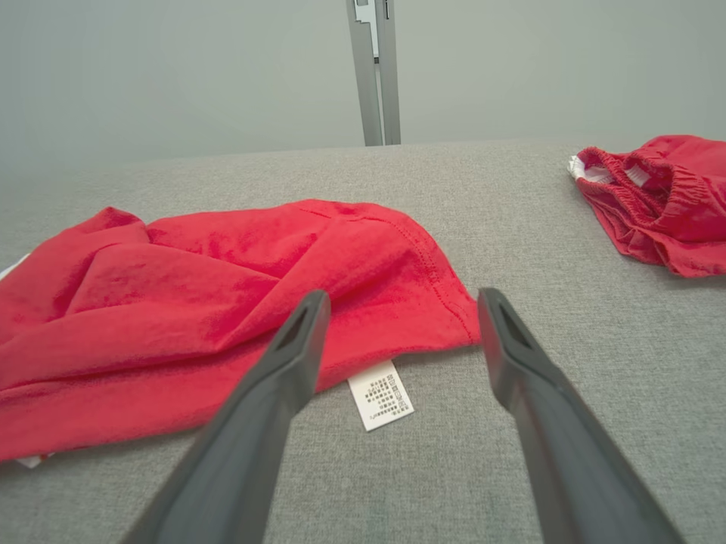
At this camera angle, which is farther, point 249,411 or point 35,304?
point 35,304

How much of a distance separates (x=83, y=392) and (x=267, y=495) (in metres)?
0.18

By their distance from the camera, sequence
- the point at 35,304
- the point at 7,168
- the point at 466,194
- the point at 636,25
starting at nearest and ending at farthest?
the point at 35,304, the point at 466,194, the point at 636,25, the point at 7,168

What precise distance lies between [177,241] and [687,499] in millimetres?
313

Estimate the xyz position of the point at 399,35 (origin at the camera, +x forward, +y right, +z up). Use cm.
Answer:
(64.5, 6.4, 41.7)

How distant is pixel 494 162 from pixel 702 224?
0.643 feet

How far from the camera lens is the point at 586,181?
11.37 inches

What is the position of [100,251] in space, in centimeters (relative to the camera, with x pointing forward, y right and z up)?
(22.0, -15.0, 1.1)

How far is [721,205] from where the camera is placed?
0.694 ft

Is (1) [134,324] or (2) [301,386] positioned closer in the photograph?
(2) [301,386]

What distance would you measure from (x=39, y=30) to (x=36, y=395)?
0.83 meters

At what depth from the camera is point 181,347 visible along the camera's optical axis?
200 mm

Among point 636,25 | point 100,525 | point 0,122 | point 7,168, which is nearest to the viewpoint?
point 100,525

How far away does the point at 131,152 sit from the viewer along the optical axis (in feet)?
2.72

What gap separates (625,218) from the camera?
0.835 feet

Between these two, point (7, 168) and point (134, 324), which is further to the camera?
point (7, 168)

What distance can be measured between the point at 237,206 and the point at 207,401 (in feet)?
0.67

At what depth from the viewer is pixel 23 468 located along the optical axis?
19.5 cm

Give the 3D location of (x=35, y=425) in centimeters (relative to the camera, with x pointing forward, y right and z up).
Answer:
(18.7, -16.1, -7.5)

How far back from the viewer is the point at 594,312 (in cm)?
21.5

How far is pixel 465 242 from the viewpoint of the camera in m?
0.27

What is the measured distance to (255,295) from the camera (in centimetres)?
21.8

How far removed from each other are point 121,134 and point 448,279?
2.816 ft
